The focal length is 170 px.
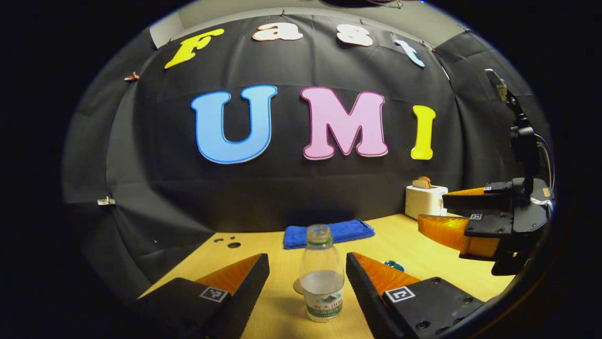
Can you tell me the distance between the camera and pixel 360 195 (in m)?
0.615

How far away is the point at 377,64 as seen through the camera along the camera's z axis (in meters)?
0.545

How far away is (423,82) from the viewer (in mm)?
569

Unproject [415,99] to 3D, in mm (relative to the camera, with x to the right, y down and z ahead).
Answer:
(525, -381, 578)

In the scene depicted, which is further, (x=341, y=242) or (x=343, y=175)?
(x=343, y=175)

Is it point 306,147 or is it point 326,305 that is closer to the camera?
point 326,305

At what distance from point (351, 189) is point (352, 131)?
0.805ft

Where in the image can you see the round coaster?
(297, 286)

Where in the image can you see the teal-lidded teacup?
(393,265)

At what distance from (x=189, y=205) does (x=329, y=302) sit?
2.048ft

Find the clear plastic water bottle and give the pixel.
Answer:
(322, 274)

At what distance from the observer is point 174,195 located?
52.9 cm

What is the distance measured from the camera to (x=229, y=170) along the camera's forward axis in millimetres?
538

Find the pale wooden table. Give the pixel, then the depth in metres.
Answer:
(262,243), 0.518 metres

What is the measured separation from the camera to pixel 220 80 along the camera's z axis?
0.480 meters

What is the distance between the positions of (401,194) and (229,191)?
710mm

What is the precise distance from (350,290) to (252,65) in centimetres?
80.6

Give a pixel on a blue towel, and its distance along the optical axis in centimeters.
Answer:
[350,231], 51.6 centimeters

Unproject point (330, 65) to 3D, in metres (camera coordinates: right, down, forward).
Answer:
(0.109, -0.464, 0.529)

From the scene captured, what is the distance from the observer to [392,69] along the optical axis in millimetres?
552

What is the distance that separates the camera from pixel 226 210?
1.862 ft

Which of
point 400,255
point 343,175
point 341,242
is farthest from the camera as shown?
point 343,175
